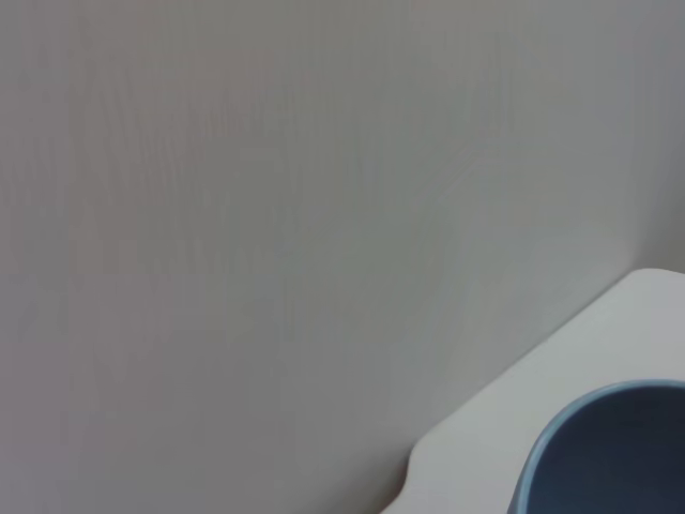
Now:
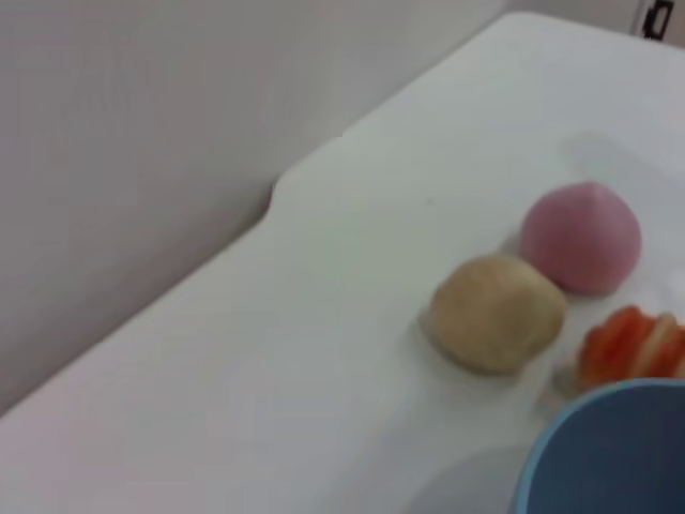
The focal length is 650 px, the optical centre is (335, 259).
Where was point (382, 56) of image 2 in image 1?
[513, 323]
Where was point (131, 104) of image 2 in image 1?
[286, 391]
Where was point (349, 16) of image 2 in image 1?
[481, 294]
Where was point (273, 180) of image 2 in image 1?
[408, 450]
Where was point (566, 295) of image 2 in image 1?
out of view
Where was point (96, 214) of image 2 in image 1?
[246, 493]
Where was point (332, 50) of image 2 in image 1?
[465, 324]
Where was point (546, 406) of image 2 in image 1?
out of view
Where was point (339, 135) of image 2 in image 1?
[473, 399]
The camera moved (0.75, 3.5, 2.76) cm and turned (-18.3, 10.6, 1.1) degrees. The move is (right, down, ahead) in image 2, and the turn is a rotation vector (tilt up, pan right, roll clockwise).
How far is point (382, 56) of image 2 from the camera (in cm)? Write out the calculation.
Same point in image 1: (513, 323)
Lens distortion: small
Without the rotation = (513, 323) rotated by (18.3, -10.6, -1.1) degrees = (389, 111)
Parallax in y = 111 - 56 = 55 px
Pixels from centre = 111 - 259 = -148 px
Depth = (focal length * move down - pixels from centre * move ahead) / parallax = (650 * 3.5 - (-148) * 2.76) / 55 = (2275 - (-408.48)) / 55 = 2683.48 / 55 = 48.8 cm
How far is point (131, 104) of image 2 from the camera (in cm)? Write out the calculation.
Same point in image 1: (286, 391)
Lens distortion: small
Without the rotation = (286, 391) rotated by (18.3, -10.6, -1.1) degrees = (163, 184)
Parallax in y = 184 - 104 = 80 px
Pixels from centre = 184 - 259 = -75 px
Depth = (focal length * move down - pixels from centre * move ahead) / parallax = (650 * 3.5 - (-75) * 2.76) / 80 = (2275 - (-207)) / 80 = 2482 / 80 = 31.0 cm
